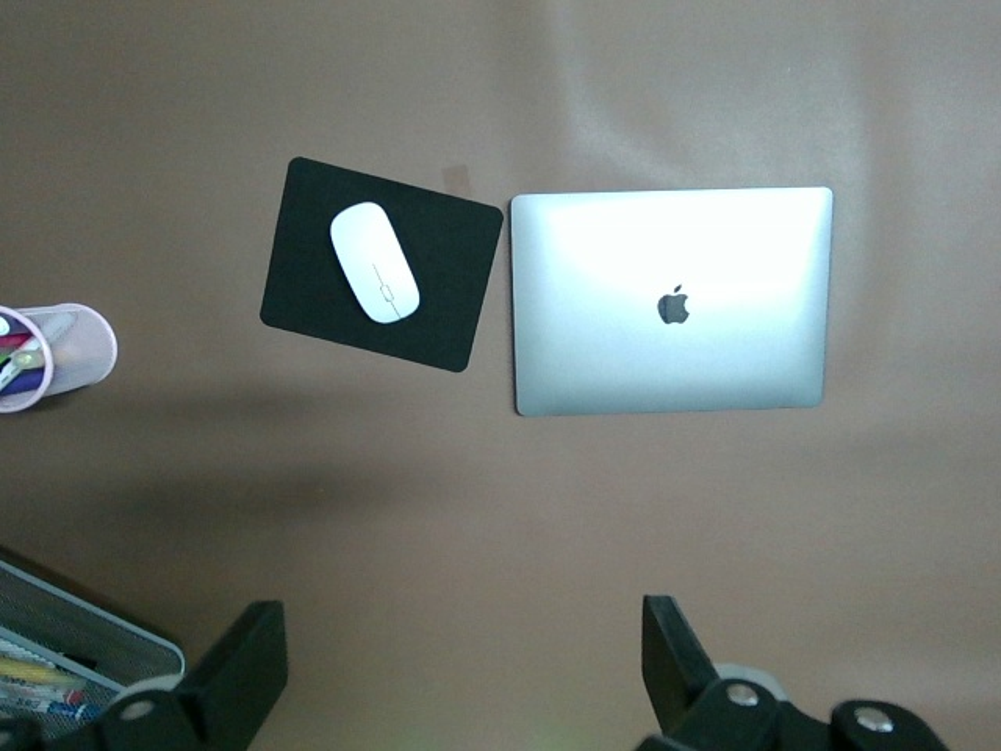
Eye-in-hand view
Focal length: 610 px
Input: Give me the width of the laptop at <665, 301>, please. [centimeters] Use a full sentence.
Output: The real width of the laptop at <665, 301> is roughly 21.0 centimeters.
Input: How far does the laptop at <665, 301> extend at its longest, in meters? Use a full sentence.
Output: The length of the laptop at <665, 301> is about 0.303 meters.
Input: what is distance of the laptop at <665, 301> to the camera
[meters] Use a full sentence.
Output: The laptop at <665, 301> sits 0.579 meters from the camera.
